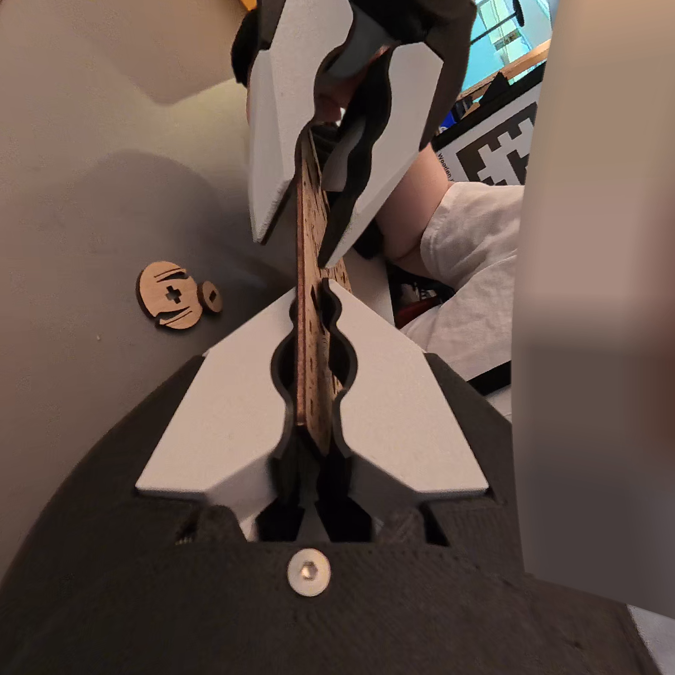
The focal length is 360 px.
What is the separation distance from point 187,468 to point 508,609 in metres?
0.054

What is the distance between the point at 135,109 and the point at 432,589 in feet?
0.709

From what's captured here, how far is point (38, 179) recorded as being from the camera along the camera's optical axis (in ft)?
0.395

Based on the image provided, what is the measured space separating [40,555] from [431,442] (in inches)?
2.67

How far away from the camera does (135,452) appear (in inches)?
2.77

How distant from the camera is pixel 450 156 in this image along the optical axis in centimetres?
73.8

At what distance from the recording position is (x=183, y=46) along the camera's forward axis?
21.4 centimetres

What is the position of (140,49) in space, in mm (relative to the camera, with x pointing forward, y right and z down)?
(181, -105, -154)

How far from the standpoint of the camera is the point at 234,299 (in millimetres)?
191

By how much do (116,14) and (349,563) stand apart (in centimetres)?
25.8

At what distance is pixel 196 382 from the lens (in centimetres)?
8.6

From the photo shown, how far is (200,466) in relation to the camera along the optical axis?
69 millimetres

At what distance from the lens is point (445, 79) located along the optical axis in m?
0.153

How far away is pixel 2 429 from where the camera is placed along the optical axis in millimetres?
96

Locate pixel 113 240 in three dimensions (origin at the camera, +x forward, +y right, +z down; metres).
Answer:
(0.139, -0.090, -0.039)

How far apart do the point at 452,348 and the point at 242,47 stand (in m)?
0.257

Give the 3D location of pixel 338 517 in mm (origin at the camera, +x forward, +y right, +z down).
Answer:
(203, -1, 96)

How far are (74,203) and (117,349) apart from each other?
2.25 inches
